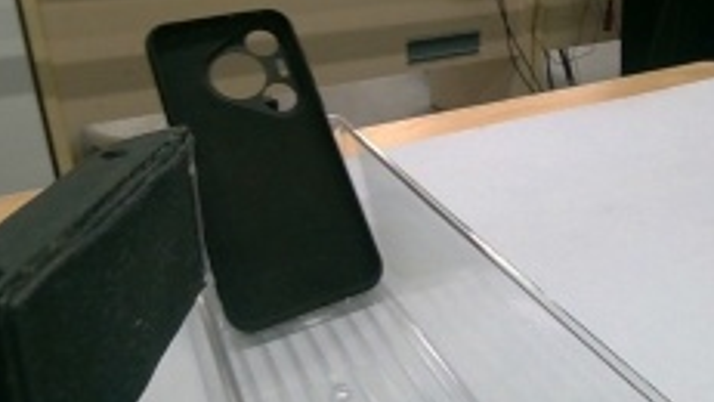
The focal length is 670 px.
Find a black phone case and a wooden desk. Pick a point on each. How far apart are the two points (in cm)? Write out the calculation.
Black phone case: at (261, 174), depth ≈ 33.8 cm
Wooden desk: at (313, 4), depth ≈ 153.8 cm
Difference across the image ≈ 34.5 cm
Depth difference = 153.8 − 33.8 = 120.0 cm
Distance = √(difference across the image² + depth difference²) = √(34.5² + 120.0²) = 124.9 cm
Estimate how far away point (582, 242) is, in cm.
38.7
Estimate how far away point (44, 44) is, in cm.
130.1
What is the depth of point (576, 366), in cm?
19.9
